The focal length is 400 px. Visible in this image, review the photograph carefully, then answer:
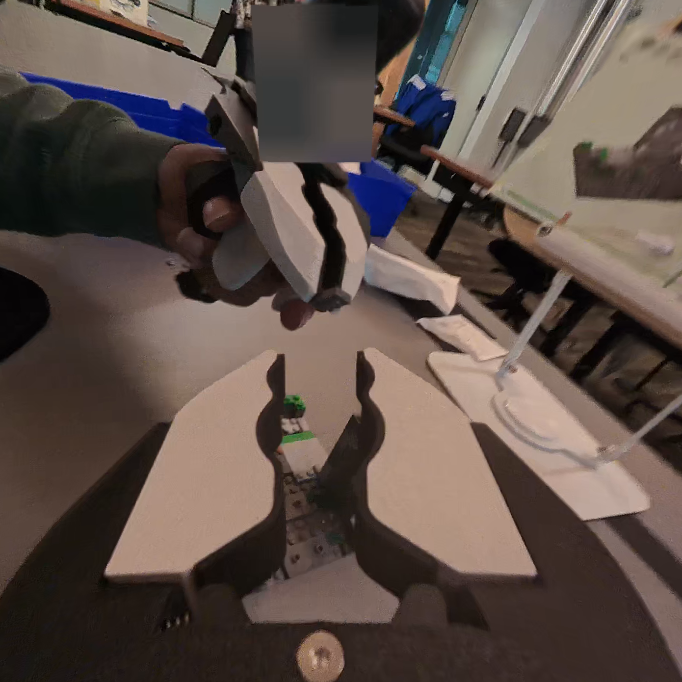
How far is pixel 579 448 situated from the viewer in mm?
422

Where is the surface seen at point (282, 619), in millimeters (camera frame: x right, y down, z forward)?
(-32, 149, 192)

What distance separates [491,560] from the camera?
6.3 cm

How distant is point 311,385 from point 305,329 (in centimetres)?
9.3

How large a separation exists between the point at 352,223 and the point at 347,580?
0.662 ft

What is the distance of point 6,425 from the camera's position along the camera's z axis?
226 mm

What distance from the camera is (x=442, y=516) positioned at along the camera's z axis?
0.230ft

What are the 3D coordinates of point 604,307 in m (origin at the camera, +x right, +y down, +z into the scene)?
(2.226, -0.234, 3.564)

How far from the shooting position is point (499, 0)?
16.207ft

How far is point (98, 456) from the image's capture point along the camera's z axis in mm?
230

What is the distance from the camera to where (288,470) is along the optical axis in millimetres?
267

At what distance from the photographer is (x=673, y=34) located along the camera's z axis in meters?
0.393

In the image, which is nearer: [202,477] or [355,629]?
[355,629]

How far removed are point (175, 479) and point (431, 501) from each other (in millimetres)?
50

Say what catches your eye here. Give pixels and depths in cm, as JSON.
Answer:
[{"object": "smooth grey table", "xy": [2, 444], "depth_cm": 21.5}, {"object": "studded grey-and-green lego build", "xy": [301, 495], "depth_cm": 25.5}]

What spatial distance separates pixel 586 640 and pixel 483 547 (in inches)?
0.67
